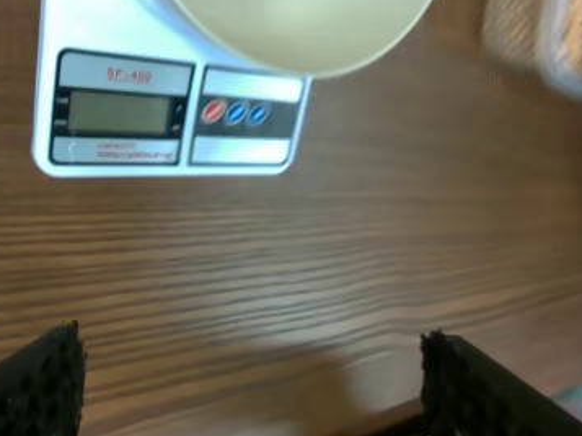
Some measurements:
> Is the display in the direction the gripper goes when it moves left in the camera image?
yes
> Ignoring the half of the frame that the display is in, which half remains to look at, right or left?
right
